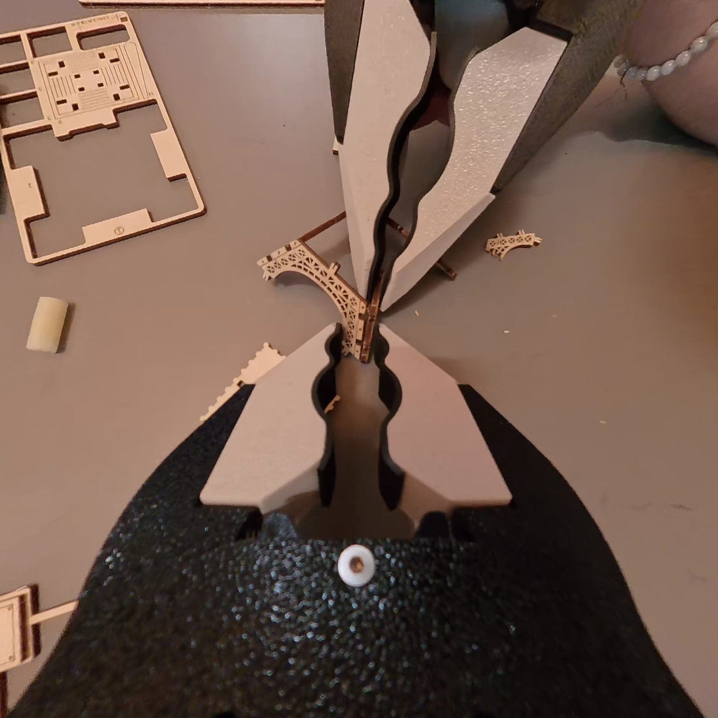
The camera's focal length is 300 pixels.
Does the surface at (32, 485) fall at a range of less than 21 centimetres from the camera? yep
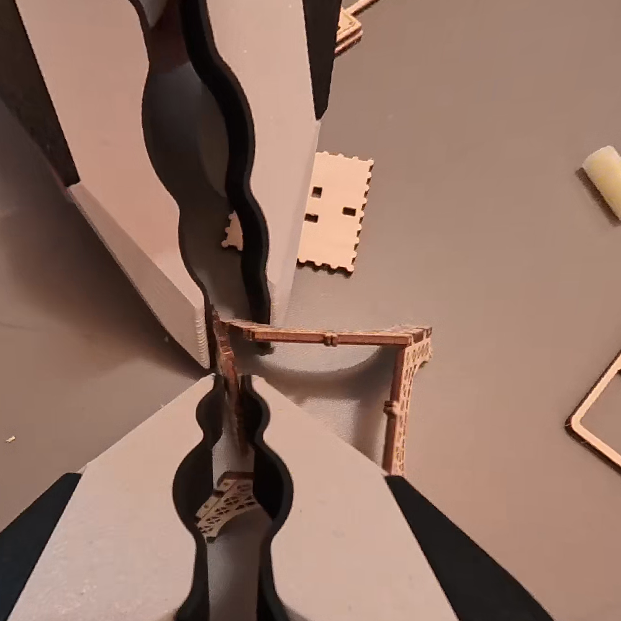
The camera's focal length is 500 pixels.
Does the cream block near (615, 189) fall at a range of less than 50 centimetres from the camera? yep
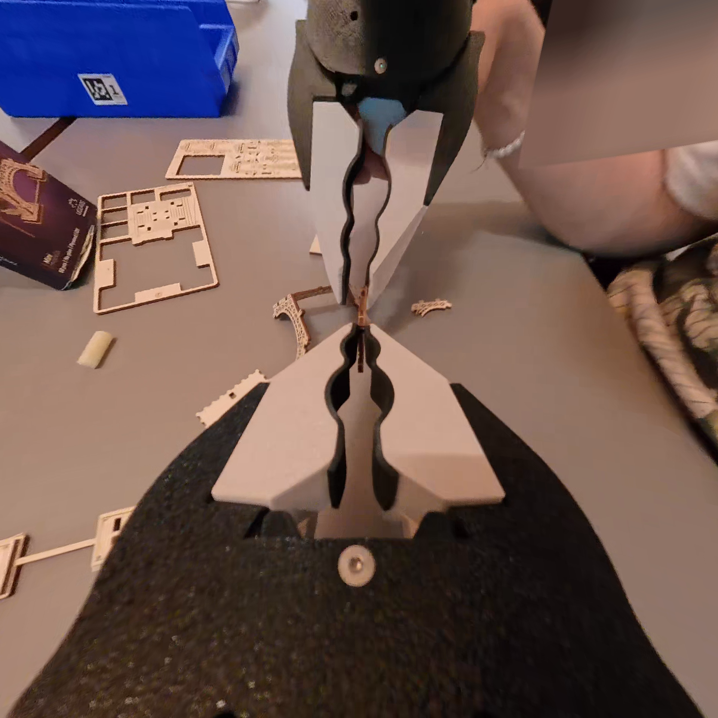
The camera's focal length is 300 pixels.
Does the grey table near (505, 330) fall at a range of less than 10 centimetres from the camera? nope
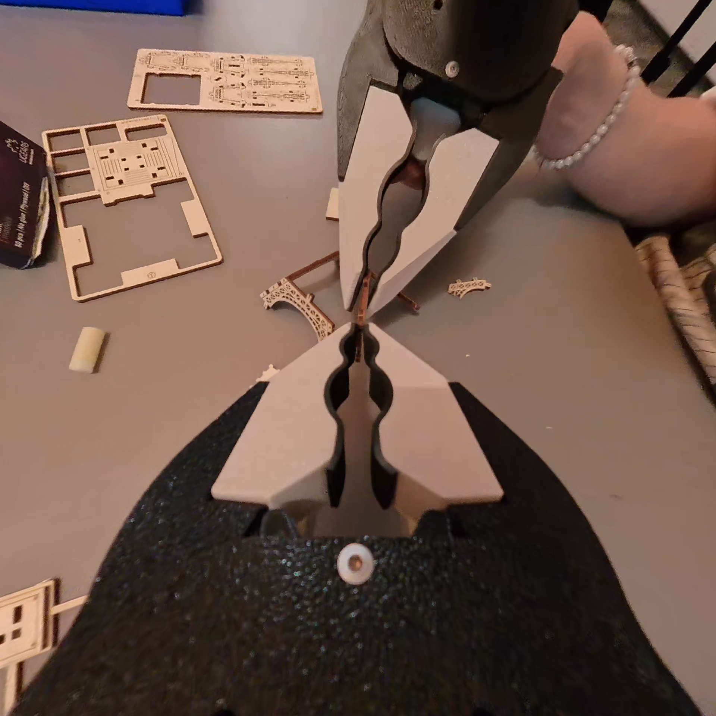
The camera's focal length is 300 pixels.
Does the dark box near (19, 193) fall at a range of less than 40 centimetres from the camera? yep
